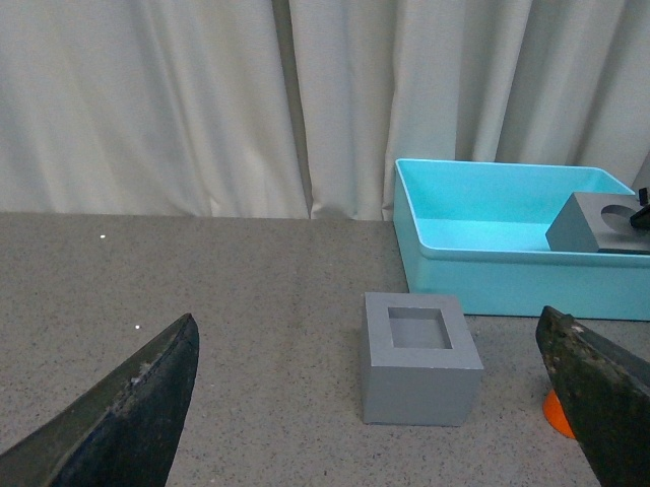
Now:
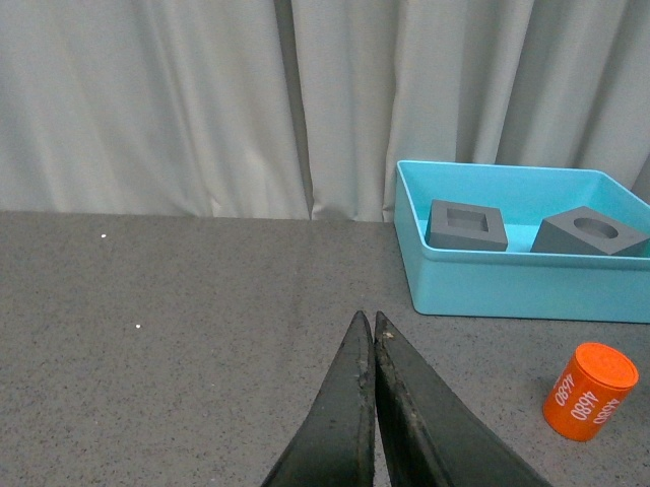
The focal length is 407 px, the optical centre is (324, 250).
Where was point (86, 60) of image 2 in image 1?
[84, 60]
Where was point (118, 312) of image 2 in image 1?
[117, 313]
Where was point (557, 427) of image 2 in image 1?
[557, 426]
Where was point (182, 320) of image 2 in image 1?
hidden
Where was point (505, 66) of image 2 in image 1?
[504, 64]
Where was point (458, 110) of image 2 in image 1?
[457, 108]
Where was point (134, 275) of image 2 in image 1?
[133, 276]
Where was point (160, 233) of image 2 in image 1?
[160, 234]
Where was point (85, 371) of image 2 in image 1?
[85, 373]
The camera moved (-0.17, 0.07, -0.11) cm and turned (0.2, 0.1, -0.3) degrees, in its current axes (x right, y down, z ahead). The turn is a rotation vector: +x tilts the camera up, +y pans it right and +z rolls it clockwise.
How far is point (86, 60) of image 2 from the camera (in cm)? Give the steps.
Same point in image 1: (84, 60)
Lens distortion: small
Without the rotation = (84, 60) rotated by (-0.2, -0.1, 0.3) degrees = (84, 60)
Disparity in x = 84 − 86 = -2 px, too small to triangulate
Estimated depth ≈ 52.5 cm
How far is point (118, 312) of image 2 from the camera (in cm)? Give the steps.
Same point in image 1: (117, 313)
Lens distortion: small
Without the rotation = (117, 313) rotated by (-0.2, -0.1, 0.3) degrees = (116, 313)
Disparity in x = 116 − 118 = -2 px, too small to triangulate
Estimated depth ≈ 47.4 cm
